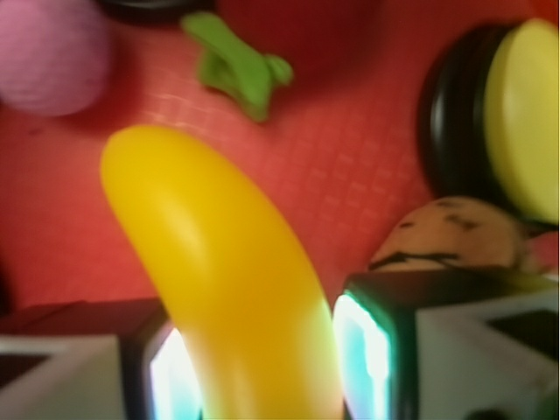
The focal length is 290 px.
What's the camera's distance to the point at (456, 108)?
0.094 metres.
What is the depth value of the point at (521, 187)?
0.084 metres.
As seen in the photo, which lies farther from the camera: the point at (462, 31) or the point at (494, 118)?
The point at (462, 31).
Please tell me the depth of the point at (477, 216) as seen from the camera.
0.090 metres.
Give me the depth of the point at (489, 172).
0.091 metres.
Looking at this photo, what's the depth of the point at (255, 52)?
0.084 metres.
